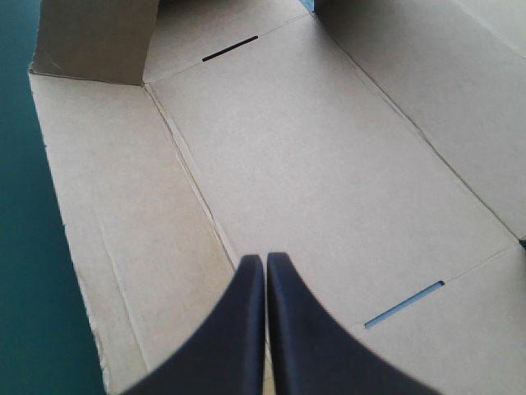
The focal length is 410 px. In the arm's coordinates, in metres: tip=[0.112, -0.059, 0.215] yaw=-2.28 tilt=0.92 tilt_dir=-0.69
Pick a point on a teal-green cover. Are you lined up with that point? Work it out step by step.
Teal-green cover: pixel (25, 248)
Where the gripper would land, going straight down: (274, 362)
Gap right in the image: about -0.177 m
Gap up in the image: about 0.082 m
Image right, in the arm's axes = (cos(yaw), sin(yaw)) = (cos(-2.28), sin(-2.28)) = (-0.651, -0.759)
Image up, in the arm's axes = (-sin(yaw), cos(yaw)) = (0.759, -0.651)
Move = gap right * image right + gap up * image up = -0.177 * (-0.651, -0.759) + 0.082 * (0.759, -0.651) = (0.177, 0.081) m
Goal = tip + move = (0.112, -0.059) + (0.177, 0.081) = (0.289, 0.022) m
Distance to move = sqrt(0.177^2 + 0.081^2) = 0.195 m
Lined up (within 0.02 m)? 0.195 >= 0.02, so no
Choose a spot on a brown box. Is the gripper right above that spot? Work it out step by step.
Brown box: pixel (329, 164)
Where the gripper would land, going straight down: (274, 362)
Gap right in the image: about 0.051 m
Gap up in the image: about 0.143 m
Image right, in the arm's axes = (cos(yaw), sin(yaw)) = (cos(-2.28), sin(-2.28)) = (-0.651, -0.759)
Image up, in the arm's axes = (-sin(yaw), cos(yaw)) = (0.759, -0.651)
Move = gap right * image right + gap up * image up = 0.051 * (-0.651, -0.759) + 0.143 * (0.759, -0.651) = (0.075, -0.132) m
Goal = tip + move = (0.112, -0.059) + (0.075, -0.132) = (0.187, -0.191) m
Distance to move = sqrt(0.075^2 + (-0.132)^2) = 0.152 m
Lined up (within 0.02 m)? 0.152 >= 0.02, so no
